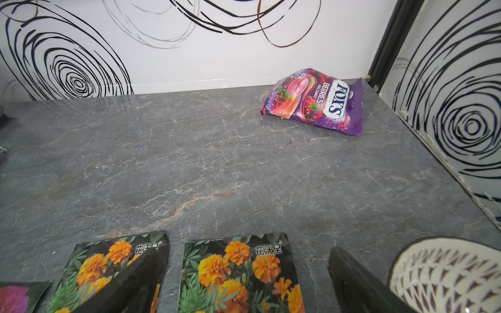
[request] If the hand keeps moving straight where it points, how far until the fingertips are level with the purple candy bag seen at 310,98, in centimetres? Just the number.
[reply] 25.5
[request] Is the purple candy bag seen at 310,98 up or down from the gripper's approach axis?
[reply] up
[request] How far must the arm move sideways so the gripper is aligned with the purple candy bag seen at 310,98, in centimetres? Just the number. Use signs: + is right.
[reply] 11.2
